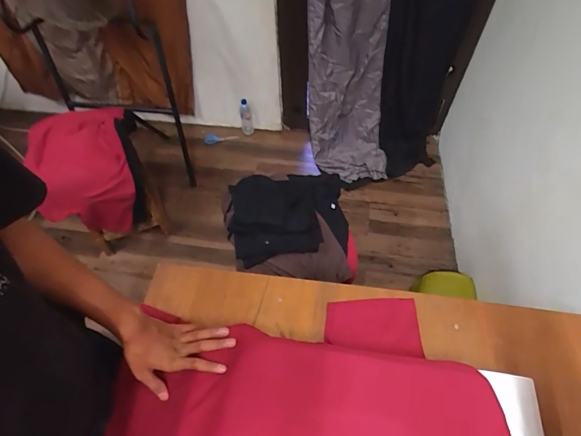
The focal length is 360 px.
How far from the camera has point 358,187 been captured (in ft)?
6.226

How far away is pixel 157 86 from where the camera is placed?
185.9 cm

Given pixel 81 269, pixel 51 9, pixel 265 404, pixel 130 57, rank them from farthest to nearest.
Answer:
pixel 130 57
pixel 51 9
pixel 265 404
pixel 81 269

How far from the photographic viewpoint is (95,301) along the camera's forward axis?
0.521 m

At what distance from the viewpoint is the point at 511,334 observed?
66.6cm

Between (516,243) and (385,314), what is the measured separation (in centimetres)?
124.6

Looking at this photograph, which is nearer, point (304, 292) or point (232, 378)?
point (232, 378)

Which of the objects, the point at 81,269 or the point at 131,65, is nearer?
the point at 81,269

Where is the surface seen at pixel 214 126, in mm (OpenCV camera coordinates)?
(-446, -531, 2105)

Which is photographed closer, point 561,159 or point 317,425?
point 317,425

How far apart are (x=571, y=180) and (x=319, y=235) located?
3.893 ft

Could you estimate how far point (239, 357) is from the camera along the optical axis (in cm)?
59.3

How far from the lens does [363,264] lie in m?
1.646

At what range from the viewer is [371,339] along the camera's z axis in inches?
26.32

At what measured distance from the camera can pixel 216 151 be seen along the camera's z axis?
2068 mm

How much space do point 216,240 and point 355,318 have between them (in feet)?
3.755

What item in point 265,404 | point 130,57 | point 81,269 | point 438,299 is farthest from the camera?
point 130,57

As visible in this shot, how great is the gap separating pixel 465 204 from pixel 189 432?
1.620 meters

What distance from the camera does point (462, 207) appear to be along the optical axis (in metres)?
1.766

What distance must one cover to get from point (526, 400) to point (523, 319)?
162 mm

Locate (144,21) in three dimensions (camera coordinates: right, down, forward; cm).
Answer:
(-50.5, -68.0, 124.8)

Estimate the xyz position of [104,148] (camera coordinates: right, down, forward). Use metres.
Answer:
(-0.675, -0.253, 1.309)

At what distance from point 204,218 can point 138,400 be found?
4.134 ft
